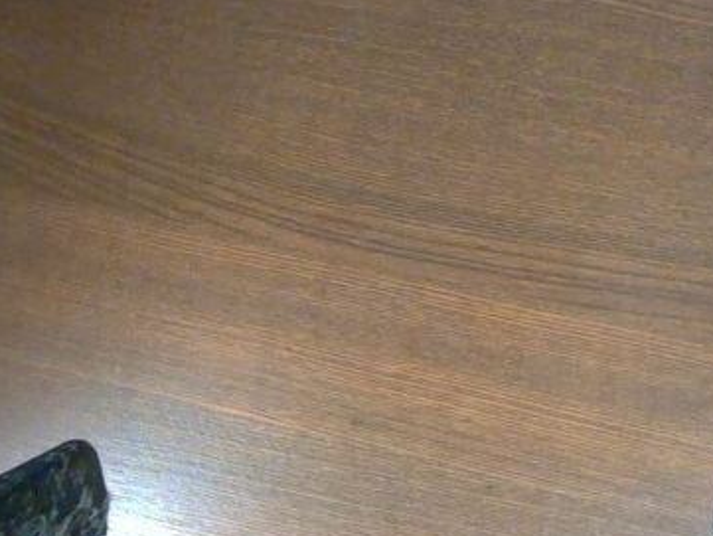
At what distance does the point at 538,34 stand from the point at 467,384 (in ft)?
0.673

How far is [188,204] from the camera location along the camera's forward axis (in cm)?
39.7

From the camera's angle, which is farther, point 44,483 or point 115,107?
point 115,107

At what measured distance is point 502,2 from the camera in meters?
0.365

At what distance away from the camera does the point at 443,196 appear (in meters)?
0.365

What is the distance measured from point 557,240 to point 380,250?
101mm

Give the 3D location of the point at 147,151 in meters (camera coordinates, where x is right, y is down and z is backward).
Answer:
(-0.126, -0.071, -0.404)

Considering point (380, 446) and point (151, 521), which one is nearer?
point (380, 446)

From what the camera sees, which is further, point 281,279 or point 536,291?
point 281,279

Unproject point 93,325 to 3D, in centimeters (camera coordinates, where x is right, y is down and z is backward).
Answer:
(-15.6, 3.4, -40.4)

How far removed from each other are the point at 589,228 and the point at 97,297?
293 millimetres

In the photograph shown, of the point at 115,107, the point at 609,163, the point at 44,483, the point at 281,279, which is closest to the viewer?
the point at 44,483

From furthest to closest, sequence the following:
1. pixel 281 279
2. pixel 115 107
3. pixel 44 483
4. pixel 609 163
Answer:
pixel 115 107, pixel 281 279, pixel 609 163, pixel 44 483

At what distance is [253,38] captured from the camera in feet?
1.297

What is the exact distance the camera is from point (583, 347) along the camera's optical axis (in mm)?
344

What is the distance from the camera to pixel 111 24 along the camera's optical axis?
1.362ft

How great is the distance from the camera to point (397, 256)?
0.369 meters

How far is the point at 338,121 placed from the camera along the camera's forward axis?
1.250 feet

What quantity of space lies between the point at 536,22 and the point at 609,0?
43 millimetres

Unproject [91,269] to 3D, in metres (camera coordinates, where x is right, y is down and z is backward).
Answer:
(-0.159, 0.001, -0.406)

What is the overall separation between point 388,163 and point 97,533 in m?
0.297

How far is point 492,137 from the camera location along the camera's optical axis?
14.25 inches

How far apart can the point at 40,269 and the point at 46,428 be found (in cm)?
9.5
